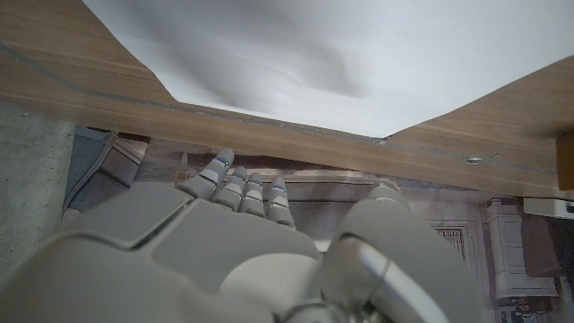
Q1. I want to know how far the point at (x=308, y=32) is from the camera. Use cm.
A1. 12.1

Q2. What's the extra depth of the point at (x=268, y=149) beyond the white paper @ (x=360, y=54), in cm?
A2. 33.3

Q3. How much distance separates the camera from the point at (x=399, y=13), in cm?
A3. 10.2

